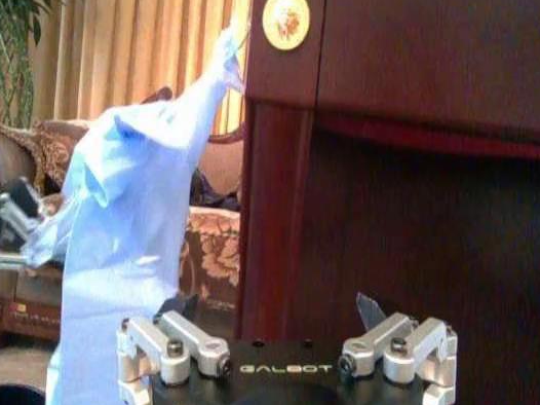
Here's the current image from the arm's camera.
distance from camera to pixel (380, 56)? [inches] 12 inches.
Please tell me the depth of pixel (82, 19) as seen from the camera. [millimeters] 2629 millimeters.
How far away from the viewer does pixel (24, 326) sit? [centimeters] 114 centimeters.
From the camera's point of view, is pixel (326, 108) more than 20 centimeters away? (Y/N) Y.
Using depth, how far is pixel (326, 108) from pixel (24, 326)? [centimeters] 129 centimeters.
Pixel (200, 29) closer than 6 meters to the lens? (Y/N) Y.
